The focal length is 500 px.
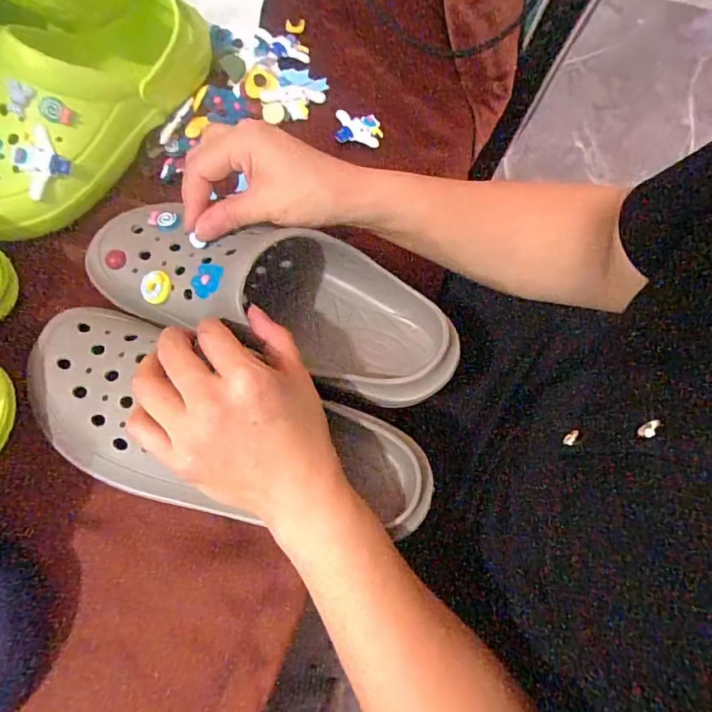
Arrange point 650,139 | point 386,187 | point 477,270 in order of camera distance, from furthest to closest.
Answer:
point 650,139 > point 477,270 > point 386,187

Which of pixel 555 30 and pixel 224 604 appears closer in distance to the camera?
pixel 224 604

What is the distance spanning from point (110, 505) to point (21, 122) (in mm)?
312

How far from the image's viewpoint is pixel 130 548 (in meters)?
0.361

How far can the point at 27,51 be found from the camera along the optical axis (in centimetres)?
38.2

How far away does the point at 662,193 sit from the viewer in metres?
0.330

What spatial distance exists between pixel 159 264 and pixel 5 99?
19.6 cm

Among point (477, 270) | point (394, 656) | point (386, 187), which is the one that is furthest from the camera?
point (477, 270)

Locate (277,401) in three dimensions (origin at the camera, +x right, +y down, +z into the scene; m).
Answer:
(-0.043, 0.025, 0.273)

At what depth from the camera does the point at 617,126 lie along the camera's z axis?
4.095 feet

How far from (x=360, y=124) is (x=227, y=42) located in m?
0.171

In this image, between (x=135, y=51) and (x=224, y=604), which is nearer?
(x=224, y=604)

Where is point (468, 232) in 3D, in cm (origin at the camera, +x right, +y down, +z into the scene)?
(8.5, -9.3, 37.5)

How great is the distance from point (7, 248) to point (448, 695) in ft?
1.519

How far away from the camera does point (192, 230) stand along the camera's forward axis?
35.8cm

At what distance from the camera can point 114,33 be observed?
18.26 inches

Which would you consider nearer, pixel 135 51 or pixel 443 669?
pixel 443 669

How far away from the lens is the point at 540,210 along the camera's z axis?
14.74 inches

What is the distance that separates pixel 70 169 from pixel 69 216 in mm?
41

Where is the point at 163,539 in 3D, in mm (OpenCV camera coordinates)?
(-140, 134, 364)

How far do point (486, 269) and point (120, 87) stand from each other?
345mm

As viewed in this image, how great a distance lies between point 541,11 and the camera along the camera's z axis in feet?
1.433

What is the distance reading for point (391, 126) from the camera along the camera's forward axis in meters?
0.480
